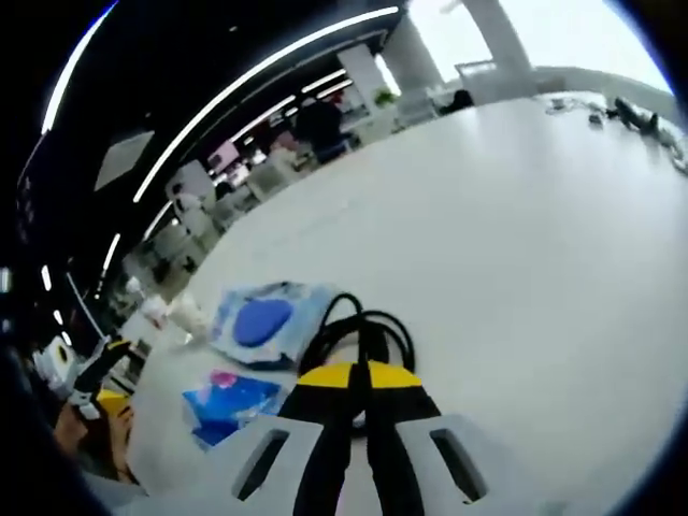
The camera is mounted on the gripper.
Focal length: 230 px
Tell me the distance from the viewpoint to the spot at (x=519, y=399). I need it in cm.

about 9.5 centimetres

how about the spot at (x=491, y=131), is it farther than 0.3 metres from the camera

yes

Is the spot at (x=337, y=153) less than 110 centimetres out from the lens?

no

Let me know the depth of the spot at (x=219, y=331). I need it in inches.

about 11.9 inches

